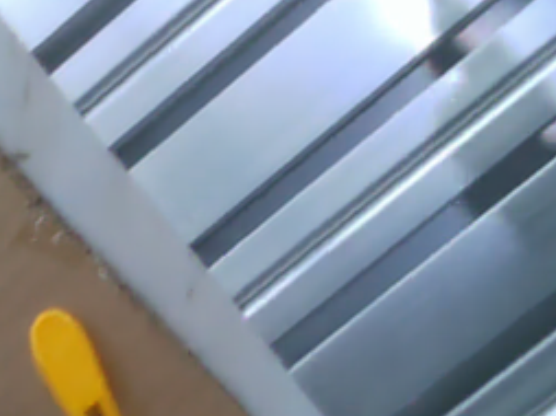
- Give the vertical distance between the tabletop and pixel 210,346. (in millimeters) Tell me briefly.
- Its height is 0 mm.
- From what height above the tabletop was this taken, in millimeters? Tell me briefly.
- It's 303 mm up.
